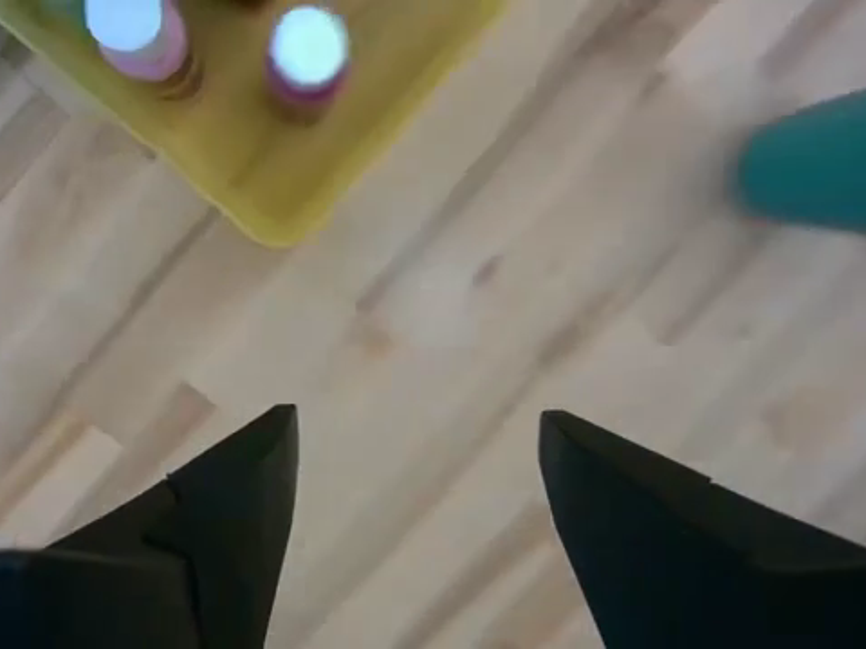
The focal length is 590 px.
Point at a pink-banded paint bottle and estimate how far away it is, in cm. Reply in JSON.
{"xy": [309, 51], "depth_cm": 21.1}
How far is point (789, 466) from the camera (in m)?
0.402
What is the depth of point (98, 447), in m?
0.332
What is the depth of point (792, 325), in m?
0.379
